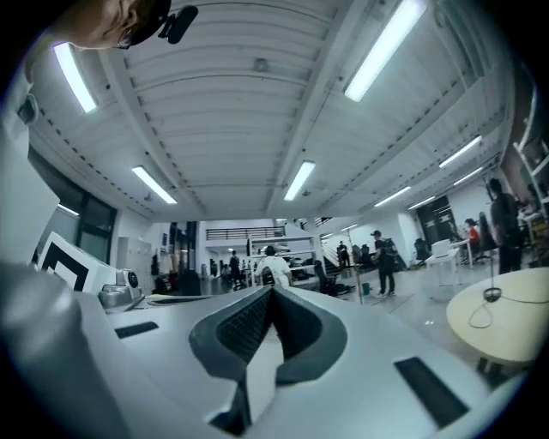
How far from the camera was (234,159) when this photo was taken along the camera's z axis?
1.934 meters

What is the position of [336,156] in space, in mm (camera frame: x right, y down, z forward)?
(1081, -1109, 1988)

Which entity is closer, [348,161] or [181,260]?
[348,161]

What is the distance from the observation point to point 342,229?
5.050m

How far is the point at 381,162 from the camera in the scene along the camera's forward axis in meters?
1.937

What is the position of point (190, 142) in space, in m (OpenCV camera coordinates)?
(-1.146, -1.086, 1.477)

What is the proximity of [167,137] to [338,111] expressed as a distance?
2.217 metres

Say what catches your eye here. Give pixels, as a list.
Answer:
- round tabletop (508, 325)

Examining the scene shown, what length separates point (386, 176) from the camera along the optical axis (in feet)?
7.892

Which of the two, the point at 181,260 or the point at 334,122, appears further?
the point at 181,260

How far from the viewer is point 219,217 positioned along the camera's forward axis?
12.174 ft

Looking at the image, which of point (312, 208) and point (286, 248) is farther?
point (312, 208)

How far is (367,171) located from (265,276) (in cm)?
293.9

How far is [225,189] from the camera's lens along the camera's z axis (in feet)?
9.075

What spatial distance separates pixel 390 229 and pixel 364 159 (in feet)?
10.120

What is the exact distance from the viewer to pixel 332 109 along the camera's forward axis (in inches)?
47.32

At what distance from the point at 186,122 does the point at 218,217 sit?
9.242 feet

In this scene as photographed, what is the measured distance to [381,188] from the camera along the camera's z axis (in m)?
2.937
